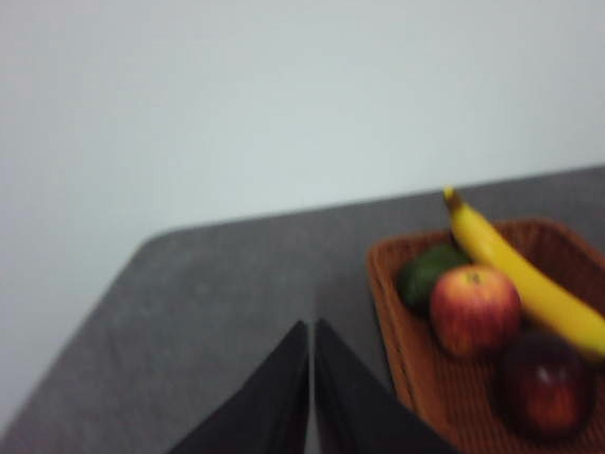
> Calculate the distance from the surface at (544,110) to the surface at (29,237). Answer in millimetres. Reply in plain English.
distance from the surface at (544,110) to the surface at (29,237) is roughly 810 millimeters
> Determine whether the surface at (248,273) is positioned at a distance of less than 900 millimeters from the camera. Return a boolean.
True
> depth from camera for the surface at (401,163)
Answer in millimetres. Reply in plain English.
The camera is separated from the surface at (401,163) by 737 millimeters.
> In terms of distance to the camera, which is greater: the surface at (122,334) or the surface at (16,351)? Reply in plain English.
Of the pair the surface at (122,334) and the surface at (16,351), the one farther out is the surface at (16,351).
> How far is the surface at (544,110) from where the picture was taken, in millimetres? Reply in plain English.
The surface at (544,110) lies at roughly 709 millimeters from the camera.
